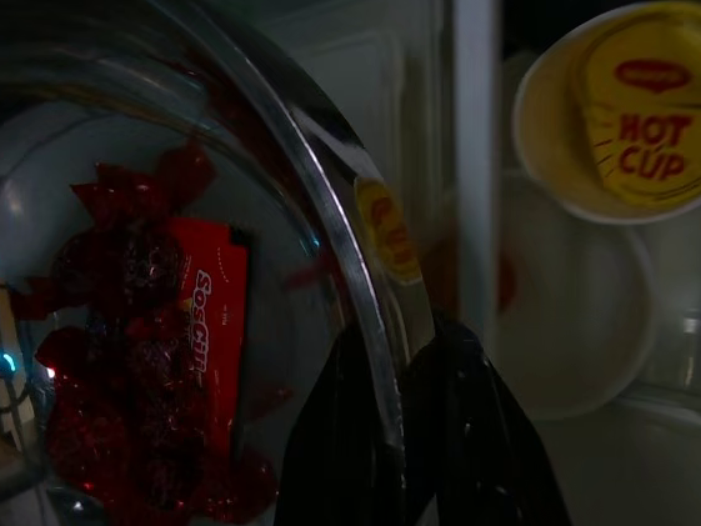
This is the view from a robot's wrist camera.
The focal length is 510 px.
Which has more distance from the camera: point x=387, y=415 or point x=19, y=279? point x=19, y=279
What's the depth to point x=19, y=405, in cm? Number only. 18.5
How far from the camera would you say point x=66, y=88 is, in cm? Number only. 14.4
